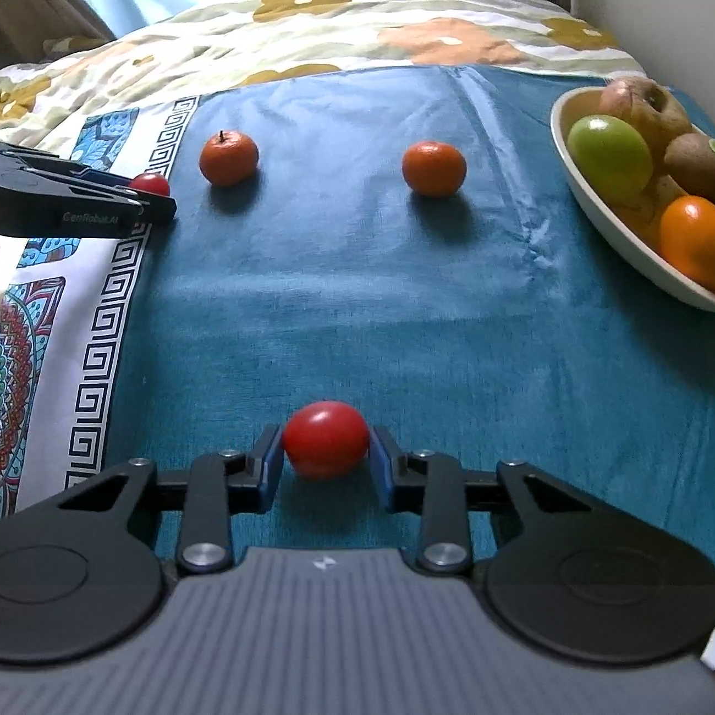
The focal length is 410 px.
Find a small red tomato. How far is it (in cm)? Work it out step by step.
Pixel: (326, 438)
Opposite edges: (287, 457), (365, 422)
Span in the image = sqrt((365 - 287)^2 + (457 - 422)^2) = 85 px
True span ≈ 3.0 cm
Depth = focal length * true span / span in the image = 410 * 3.0 / 85 = 14.5 cm
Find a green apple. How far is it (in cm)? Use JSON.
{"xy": [609, 150], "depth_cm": 16.9}
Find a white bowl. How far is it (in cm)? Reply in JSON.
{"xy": [592, 198], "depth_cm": 17.2}
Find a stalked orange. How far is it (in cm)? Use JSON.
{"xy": [229, 152], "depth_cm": 23.6}
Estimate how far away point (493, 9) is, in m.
0.709
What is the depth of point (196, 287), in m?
0.223
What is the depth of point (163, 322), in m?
0.216
